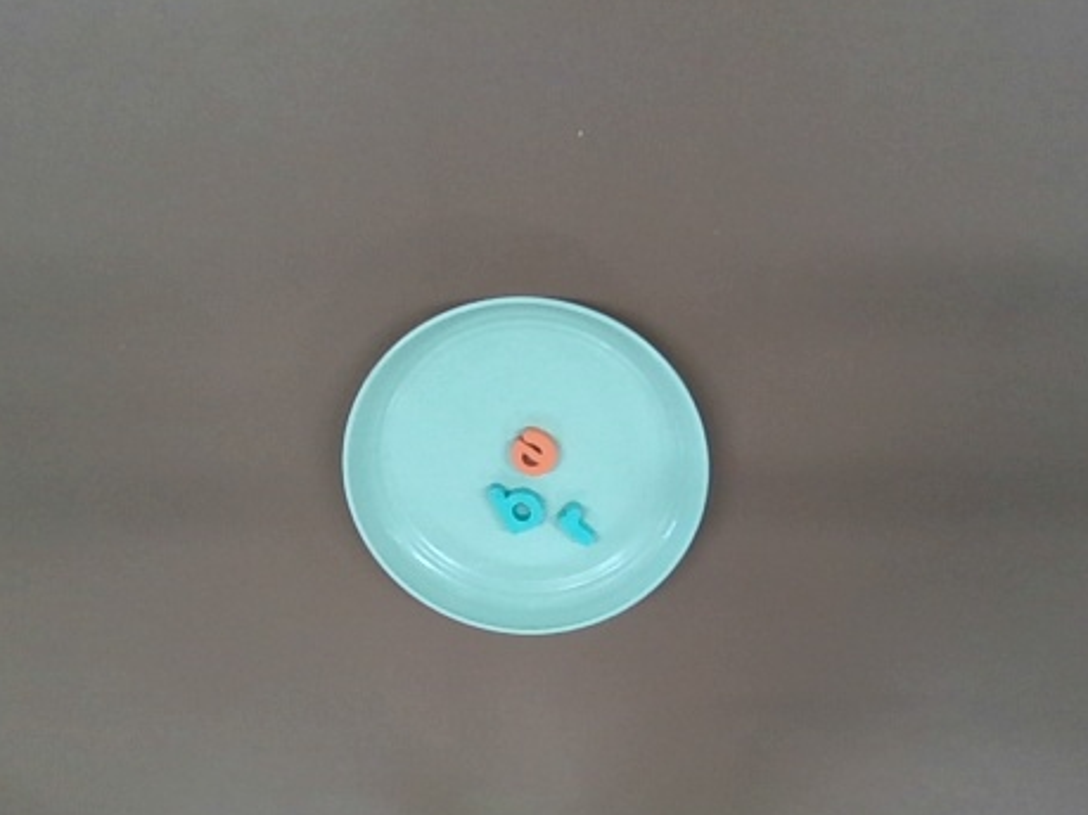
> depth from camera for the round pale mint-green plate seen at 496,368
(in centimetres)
49.2 centimetres, roughly.
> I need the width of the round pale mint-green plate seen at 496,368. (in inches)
Around 7.8 inches across.
